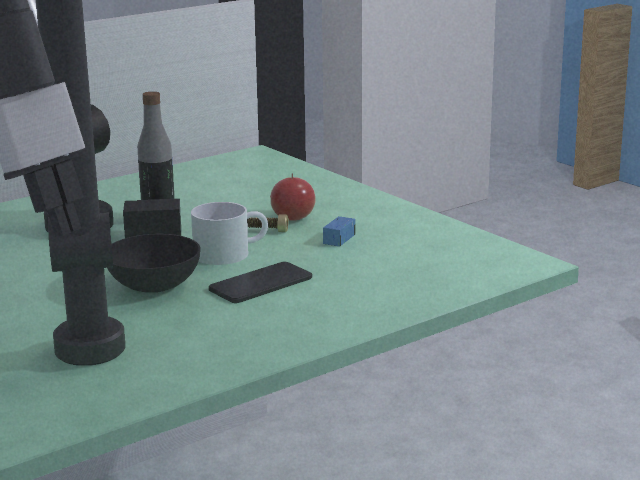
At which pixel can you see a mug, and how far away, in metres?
[223, 231], 1.968 metres

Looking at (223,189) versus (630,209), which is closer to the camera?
(223,189)

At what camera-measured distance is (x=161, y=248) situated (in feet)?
6.45

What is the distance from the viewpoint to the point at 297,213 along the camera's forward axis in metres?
2.15

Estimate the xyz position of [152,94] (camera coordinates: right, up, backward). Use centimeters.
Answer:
(-28.8, 25.0, -210.6)

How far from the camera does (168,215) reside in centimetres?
206.7

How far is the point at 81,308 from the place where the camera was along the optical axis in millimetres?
1642

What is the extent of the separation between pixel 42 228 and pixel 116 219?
13.1cm

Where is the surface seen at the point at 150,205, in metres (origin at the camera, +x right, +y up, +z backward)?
(-0.289, 0.059, -2.084)

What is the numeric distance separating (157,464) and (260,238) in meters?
0.86

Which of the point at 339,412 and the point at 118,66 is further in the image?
the point at 339,412

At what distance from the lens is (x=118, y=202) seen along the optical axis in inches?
89.94

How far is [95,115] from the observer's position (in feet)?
6.88

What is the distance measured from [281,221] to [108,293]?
0.36 meters

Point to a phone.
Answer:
[259,282]

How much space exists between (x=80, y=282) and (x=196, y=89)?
96.8 cm

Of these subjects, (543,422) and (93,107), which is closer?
(93,107)

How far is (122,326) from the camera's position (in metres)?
1.69

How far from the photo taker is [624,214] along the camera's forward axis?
4.17 m
